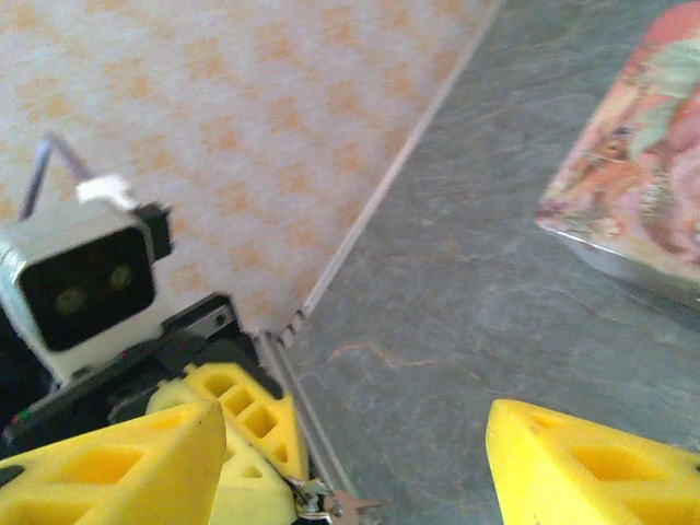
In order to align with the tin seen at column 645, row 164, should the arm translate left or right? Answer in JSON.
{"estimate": "right"}
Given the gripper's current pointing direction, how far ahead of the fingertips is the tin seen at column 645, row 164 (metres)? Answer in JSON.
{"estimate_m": 0.197}
